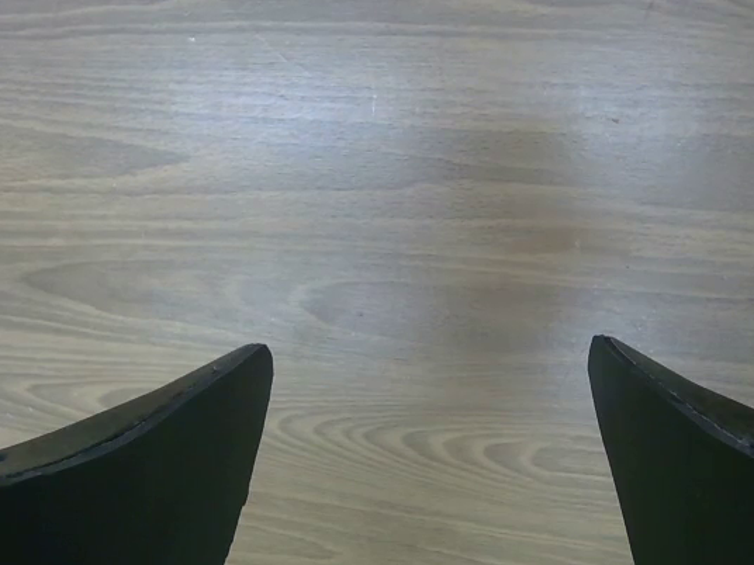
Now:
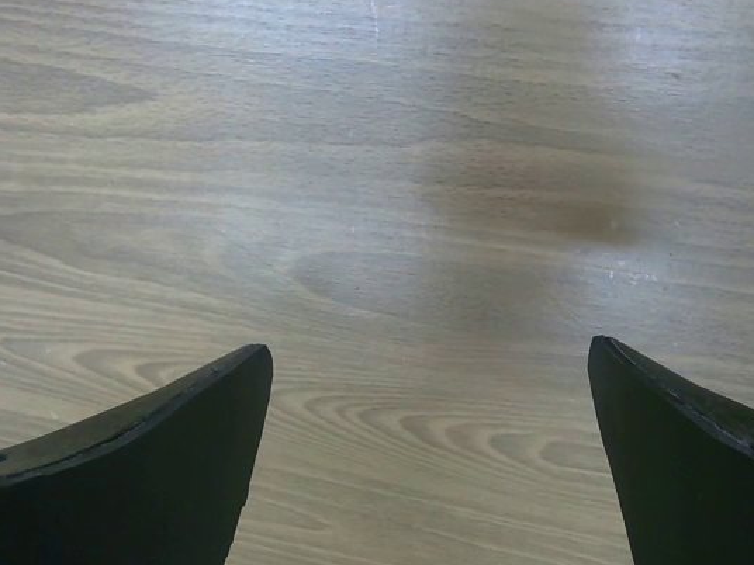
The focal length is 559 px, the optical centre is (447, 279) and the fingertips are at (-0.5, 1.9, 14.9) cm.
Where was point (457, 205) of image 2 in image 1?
[445, 236]
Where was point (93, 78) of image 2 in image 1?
[136, 145]
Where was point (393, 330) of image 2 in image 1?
[393, 351]
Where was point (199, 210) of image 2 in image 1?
[223, 253]
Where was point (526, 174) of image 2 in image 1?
[501, 206]
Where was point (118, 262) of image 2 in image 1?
[148, 304]
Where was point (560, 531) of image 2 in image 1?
[556, 539]
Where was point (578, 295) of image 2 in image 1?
[553, 308]
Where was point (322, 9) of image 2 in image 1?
[330, 82]
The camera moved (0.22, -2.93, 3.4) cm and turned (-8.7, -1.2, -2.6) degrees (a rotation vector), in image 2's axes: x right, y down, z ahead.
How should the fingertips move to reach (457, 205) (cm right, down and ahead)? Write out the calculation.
In image 1: (445, 236)
Lens distortion: small
Corrected for the turn = (445, 236) rotated by (8.7, 1.2, 2.6) degrees = (461, 149)
Shift in y = 149 − 205 = -56 px
Pixels from centre = 149 − 279 = -130 px
Depth = (focal length × move down − pixels from centre × move ahead) ÷ shift = (559 × (-2.93) − (-130) × 3.4) ÷ (-56) = (-1637.87 − (-442)) ÷ (-56) = -1195.87 ÷ (-56) = 21.4 cm
Right of the camera = (x − centre x) × depth ÷ focal length = (457 − 447) × 21.4 ÷ 559 = 0.4 cm
Down from the camera = (y − centre y) × depth ÷ focal length = (205 − 279) × 21.4 ÷ 559 = -2.8 cm
Offset = (right, down, depth) − fingertips = (0.4, -2.8, 21.4) − (-0.5, 1.9, 14.9) = (0.9, -4.7, 6.5) cm
Would closing now pinch that exact spot? no
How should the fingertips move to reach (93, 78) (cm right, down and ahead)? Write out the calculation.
In image 1: (136, 145)
Lens distortion: small
Corrected for the turn = (136, 145) rotated by (8.7, 1.2, 2.6) degrees = (144, 39)
Shift in x = 144 − 93 = 51 px
Pixels from centre = 144 − 447 = -303 px
Depth = (focal length × move right − pixels from centre × move ahead) ÷ shift = (559 × 0.22 − (-303) × 3.4) ÷ 51 = (122.98 − (-1030.2)) ÷ 51 = 1153.18 ÷ 51 = 22.6 cm
Right of the camera ≈ -14.6 cm
Down from the camera ≈ -8.3 cm
Offset = (right, down, depth) − fingertips = (-14.6, -8.3, 22.6) − (-0.5, 1.9, 14.9) = (-14.1, -10.2, 7.7) cm
Would closing now pinch that exact spot? no
